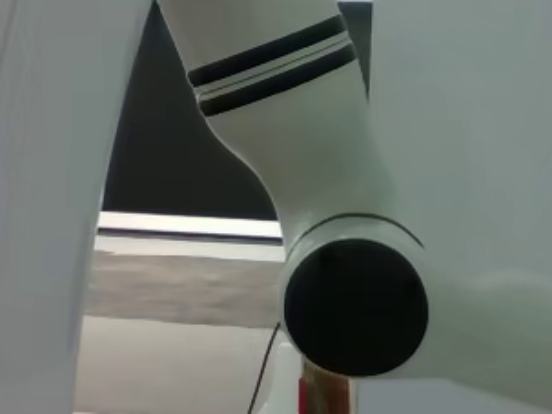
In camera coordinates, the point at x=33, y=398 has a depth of 29.2 cm.
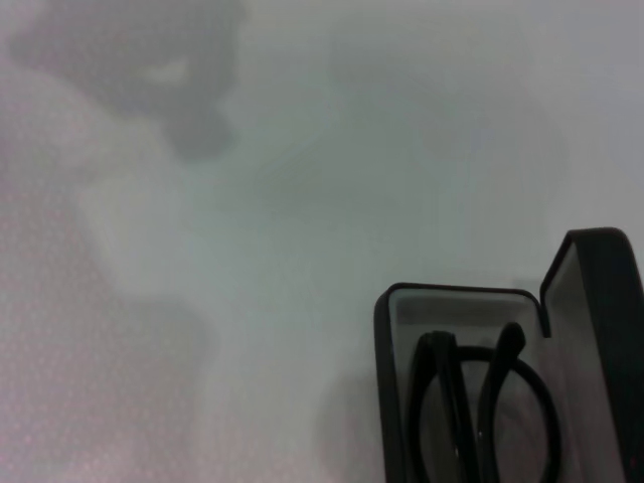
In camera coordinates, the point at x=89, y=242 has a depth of 20.1 cm.
